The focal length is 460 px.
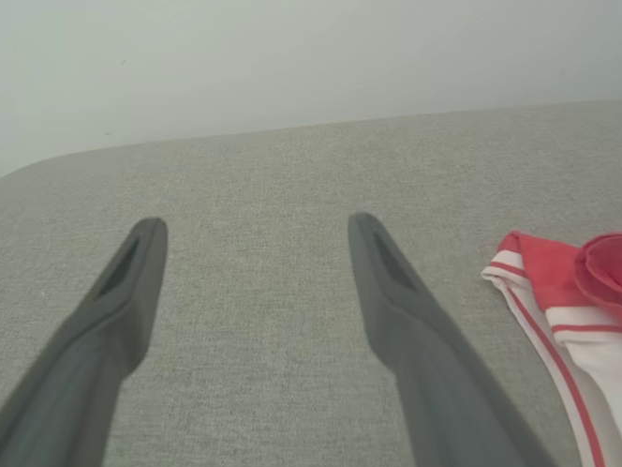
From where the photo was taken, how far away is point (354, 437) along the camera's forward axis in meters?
0.207

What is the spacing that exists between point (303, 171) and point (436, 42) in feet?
1.169

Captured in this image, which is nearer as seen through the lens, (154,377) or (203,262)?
(154,377)

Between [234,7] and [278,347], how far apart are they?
0.519m

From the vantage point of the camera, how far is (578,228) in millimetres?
291

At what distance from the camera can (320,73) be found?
0.650m

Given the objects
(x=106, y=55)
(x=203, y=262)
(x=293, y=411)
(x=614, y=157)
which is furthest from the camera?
(x=106, y=55)

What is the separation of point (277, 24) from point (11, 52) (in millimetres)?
418

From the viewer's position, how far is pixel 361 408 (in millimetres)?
216

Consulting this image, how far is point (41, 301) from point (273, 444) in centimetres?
18.5

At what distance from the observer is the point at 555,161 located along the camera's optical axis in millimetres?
357

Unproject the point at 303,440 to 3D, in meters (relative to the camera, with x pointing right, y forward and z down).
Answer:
(-0.004, 0.208, 0.090)

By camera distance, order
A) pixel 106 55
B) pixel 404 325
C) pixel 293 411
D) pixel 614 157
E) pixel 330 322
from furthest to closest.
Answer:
pixel 106 55 > pixel 614 157 > pixel 330 322 > pixel 293 411 > pixel 404 325

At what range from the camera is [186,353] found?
0.246 meters

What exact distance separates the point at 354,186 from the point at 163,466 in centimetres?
23.1

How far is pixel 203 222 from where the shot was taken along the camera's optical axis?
1.113 feet

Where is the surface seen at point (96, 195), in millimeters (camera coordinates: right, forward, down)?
(-194, 400, -34)

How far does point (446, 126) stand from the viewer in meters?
0.442

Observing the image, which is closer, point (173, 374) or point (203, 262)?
point (173, 374)

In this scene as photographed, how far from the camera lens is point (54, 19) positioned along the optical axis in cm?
61.5

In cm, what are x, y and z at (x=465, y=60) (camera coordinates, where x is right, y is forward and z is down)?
(21.5, 63.1, -24.1)

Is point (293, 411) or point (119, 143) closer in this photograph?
point (293, 411)

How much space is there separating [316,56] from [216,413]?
538 mm
